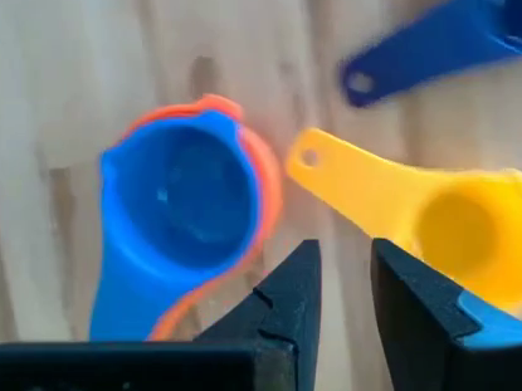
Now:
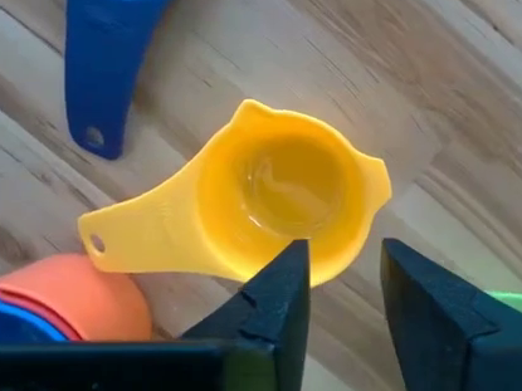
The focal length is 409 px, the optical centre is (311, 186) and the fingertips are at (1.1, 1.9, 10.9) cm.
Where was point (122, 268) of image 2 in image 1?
[316, 191]
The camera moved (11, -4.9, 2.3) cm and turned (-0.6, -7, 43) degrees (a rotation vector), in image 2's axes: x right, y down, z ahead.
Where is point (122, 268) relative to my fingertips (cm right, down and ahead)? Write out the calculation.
In image 1: (316, 191)
Lens distortion: small
With the camera's turn undone = (316, 191) rotated by (0.6, 7, -43) degrees = (362, 164)
Shift in x = 362 - 122 = 240 px
Pixels from centre = 362 - 311 = 51 px
Depth = (focal length × move right - pixels from centre × move ahead) / shift = (409 × 11 - 51 × 2.3) / 240 = (4499 - 117.3) / 240 = 4381.7 / 240 = 18.3 cm
Right of the camera = (x - centre x) × depth / focal length = (122 - 311) × 18.3 / 409 = -8.5 cm
Down from the camera = (y - centre y) × depth / focal length = (268 - 186) × 18.3 / 409 = 3.7 cm
From the fingertips = (right, down, depth) - fingertips = (-8.5, 3.7, 18.3) - (1.1, 1.9, 10.9) = (-9.6, 1.8, 7.4) cm
Between the fingers? no
